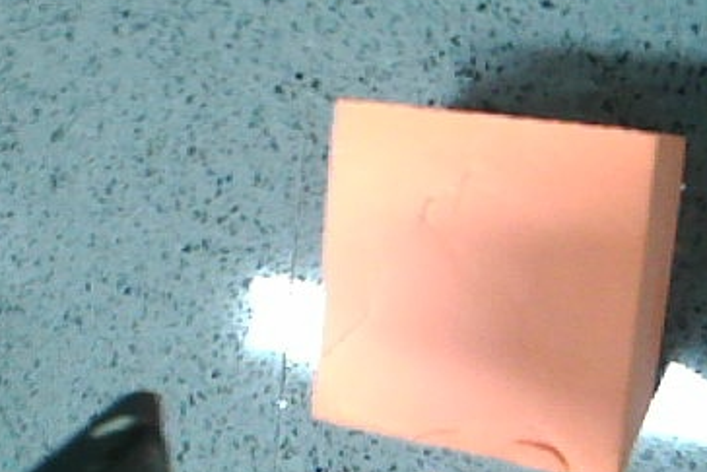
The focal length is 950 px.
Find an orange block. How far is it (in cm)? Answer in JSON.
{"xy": [496, 247], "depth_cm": 16.6}
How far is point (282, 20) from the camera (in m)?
0.243
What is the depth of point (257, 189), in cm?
24.8
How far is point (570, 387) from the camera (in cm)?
16.4
